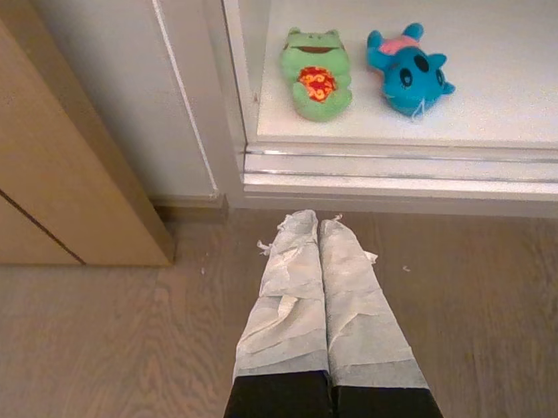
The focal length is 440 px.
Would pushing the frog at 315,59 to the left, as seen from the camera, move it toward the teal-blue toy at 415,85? no
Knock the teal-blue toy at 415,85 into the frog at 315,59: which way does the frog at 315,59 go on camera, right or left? left
